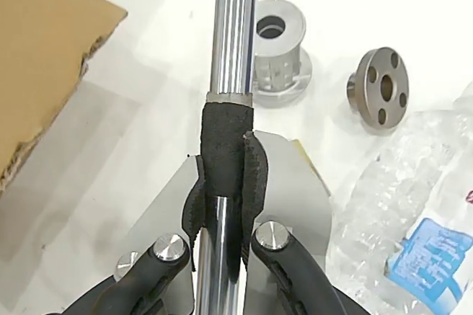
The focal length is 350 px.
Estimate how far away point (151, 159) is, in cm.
28.4
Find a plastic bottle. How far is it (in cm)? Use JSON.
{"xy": [417, 225], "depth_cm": 18.6}
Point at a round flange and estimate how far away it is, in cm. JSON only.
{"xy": [379, 86], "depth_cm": 23.5}
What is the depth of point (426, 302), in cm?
16.9
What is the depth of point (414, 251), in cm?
17.9
